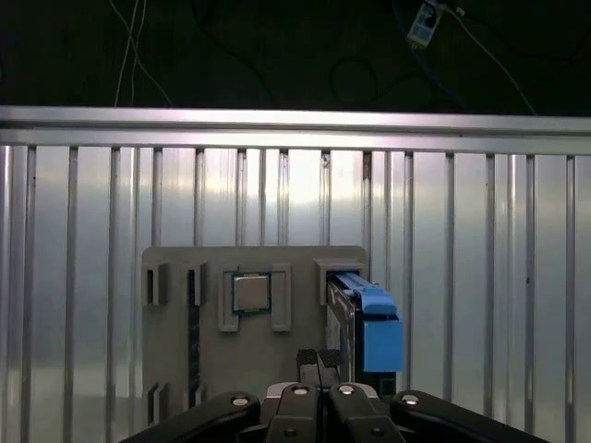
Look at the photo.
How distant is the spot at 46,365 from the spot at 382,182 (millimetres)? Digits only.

363

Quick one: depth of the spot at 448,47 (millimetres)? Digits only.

1189

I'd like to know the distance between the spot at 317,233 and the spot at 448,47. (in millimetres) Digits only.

1135

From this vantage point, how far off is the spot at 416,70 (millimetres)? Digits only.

1183

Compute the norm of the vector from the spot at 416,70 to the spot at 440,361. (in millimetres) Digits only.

1079

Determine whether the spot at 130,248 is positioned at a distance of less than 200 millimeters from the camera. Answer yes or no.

No

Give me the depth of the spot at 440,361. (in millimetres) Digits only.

350

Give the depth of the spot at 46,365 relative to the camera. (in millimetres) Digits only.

342

